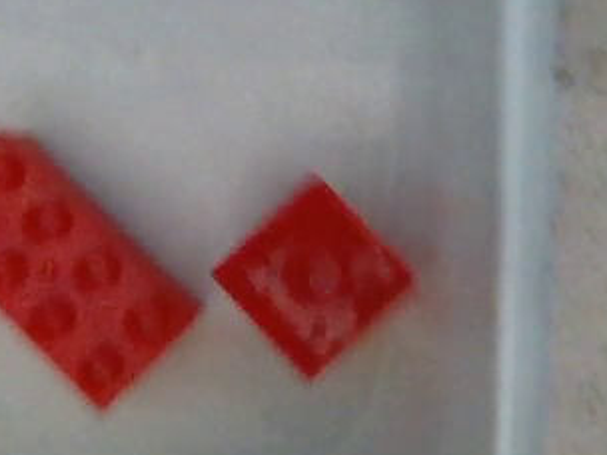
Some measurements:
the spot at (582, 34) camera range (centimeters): 19.0
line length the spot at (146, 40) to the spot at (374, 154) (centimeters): 6.2
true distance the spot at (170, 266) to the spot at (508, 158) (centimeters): 8.5
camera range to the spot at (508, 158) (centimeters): 19.2
